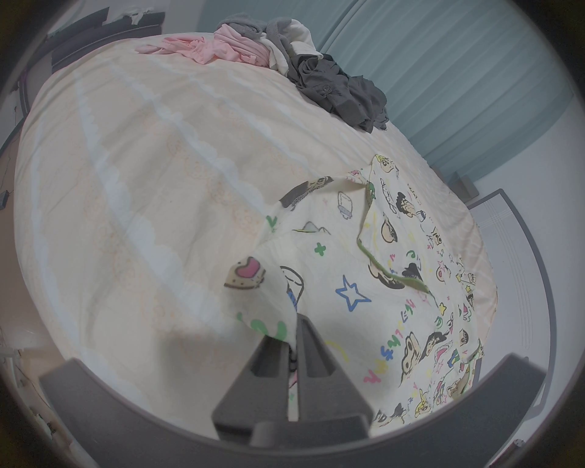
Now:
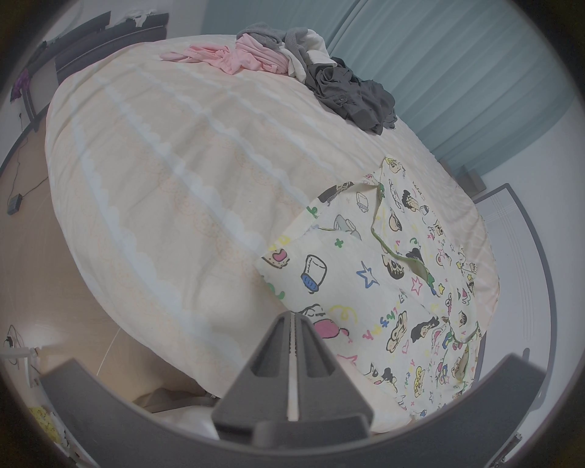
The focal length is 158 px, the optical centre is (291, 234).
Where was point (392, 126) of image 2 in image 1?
[383, 127]
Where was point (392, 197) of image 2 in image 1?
[385, 199]
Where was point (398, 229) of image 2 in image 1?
[393, 240]
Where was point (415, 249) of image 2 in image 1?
[412, 265]
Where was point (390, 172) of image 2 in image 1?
[381, 171]
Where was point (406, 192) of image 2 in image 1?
[400, 194]
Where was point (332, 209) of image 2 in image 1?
[299, 214]
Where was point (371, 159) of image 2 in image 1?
[358, 155]
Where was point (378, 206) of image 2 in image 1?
[367, 210]
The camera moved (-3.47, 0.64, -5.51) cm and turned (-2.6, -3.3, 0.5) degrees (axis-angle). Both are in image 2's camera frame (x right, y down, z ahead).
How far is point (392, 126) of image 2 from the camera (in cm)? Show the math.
Same point in image 1: (383, 127)
Lens distortion: too large to triangulate
Estimated depth ≈ 48.6 cm
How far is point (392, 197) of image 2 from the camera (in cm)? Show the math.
Same point in image 1: (385, 199)
Lens distortion: too large to triangulate
Estimated depth ≈ 25.6 cm
